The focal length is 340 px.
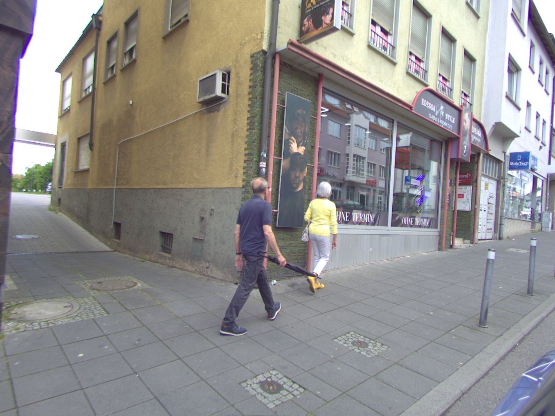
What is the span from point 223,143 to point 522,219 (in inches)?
628

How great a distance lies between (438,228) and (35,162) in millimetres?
54916

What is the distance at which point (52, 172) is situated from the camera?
16651 mm

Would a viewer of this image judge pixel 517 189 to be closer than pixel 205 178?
No

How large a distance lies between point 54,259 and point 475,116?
1274 centimetres

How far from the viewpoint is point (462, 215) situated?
40.3 ft

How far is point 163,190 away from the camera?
7507 millimetres

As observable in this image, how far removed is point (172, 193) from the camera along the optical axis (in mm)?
7172

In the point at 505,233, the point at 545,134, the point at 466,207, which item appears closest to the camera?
the point at 466,207

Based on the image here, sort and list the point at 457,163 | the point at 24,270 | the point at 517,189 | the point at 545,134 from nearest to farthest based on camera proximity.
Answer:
the point at 24,270, the point at 457,163, the point at 517,189, the point at 545,134

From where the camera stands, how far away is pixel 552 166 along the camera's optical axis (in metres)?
20.3

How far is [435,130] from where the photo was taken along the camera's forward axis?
31.4 ft

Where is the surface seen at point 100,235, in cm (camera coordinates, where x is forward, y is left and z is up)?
(1055, 559, -85)

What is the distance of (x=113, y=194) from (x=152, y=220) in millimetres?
2787

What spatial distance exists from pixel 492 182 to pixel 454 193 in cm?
238

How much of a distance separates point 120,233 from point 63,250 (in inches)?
56.7

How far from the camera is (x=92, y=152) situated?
38.4 ft

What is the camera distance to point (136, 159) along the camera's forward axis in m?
8.79

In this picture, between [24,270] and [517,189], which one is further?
[517,189]

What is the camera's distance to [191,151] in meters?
6.69

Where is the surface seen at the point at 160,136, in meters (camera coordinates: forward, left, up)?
(7.82, 2.74, 1.61)

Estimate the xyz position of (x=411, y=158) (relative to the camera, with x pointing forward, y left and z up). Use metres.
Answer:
(11.79, -4.45, 1.61)

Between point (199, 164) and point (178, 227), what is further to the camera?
point (178, 227)
